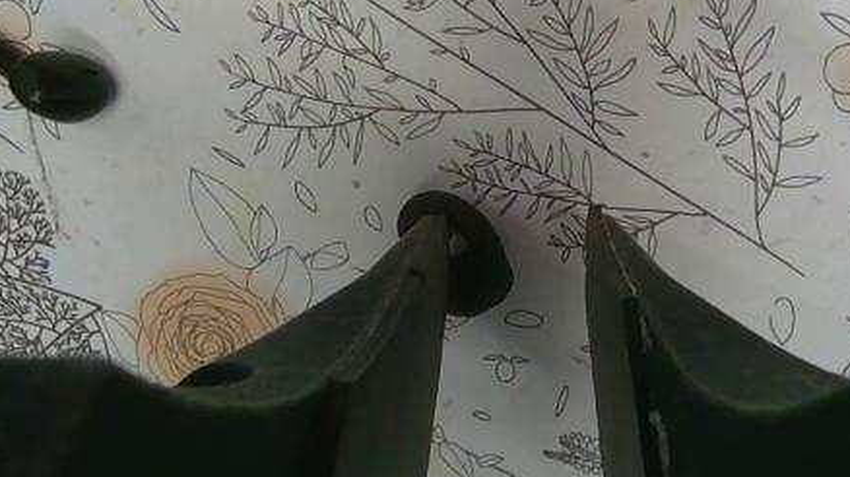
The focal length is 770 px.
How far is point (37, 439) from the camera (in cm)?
3.2
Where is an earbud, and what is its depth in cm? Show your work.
Pixel: (63, 86)
Edge pixels: (34, 114), (48, 51)
Span in pixels = √((48 − 34)² + (114 − 51)²) = 65 px
Physical span ≈ 1.3 cm
Depth = focal length × physical span ÷ span in pixels = 770 × 1.3 ÷ 65 = 15.4 cm
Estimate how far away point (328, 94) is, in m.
0.159
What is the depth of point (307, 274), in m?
0.171
